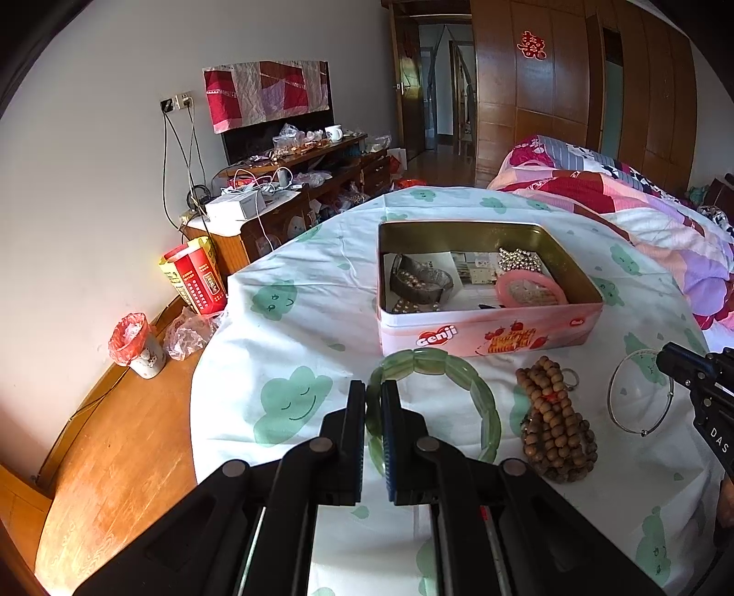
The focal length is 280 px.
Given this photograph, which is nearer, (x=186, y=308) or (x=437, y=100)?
(x=186, y=308)

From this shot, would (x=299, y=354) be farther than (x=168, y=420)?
No

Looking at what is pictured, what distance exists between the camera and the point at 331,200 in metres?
1.547

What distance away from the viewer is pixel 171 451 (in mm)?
728

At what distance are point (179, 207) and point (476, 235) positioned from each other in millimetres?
1363

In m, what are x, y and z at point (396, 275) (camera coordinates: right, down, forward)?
(0.023, -0.036, 0.252)

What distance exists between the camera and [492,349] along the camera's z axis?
0.681 feet

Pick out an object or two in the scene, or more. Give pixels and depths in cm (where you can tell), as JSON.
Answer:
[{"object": "green jade bracelet", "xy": [459, 371]}, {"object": "pink bangle", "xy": [527, 289]}, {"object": "pink open tin", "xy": [487, 335], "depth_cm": 19.8}, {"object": "cluttered wooden sideboard", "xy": [293, 184]}]

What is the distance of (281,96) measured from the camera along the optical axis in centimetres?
115.0

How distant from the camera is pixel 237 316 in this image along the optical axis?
244 mm

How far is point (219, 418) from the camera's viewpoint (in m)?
0.180

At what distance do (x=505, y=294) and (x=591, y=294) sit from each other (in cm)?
8.8

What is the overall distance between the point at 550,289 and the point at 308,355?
0.253 meters

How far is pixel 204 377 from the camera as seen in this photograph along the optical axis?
0.215 meters

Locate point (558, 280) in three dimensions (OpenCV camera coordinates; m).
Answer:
(0.210, -0.039, 0.263)

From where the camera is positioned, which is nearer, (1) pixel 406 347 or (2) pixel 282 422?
(2) pixel 282 422

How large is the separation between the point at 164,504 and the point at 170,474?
0.386ft

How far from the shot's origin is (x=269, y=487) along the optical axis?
6.2 cm
